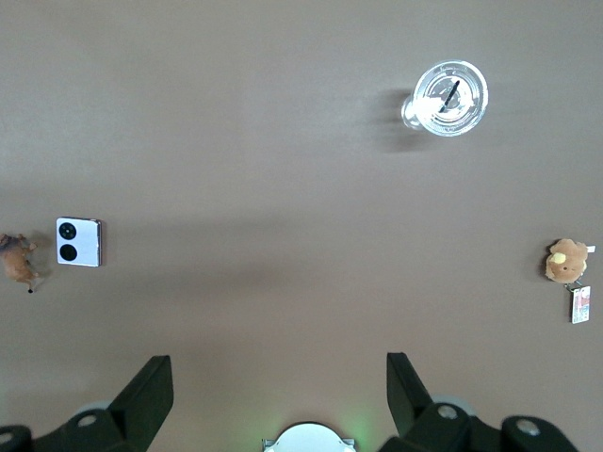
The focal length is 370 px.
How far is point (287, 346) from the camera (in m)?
0.701
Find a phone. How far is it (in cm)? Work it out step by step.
Location: (78, 234)
Opposite edges: (79, 218), (79, 265)
Apparent size = 265 − 218 = 47 px
True size ≈ 8.6 cm
Depth = focal length × true size / apparent size = 370 × 8.6 / 47 = 67.7 cm
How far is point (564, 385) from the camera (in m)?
0.703
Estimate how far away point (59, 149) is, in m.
0.640
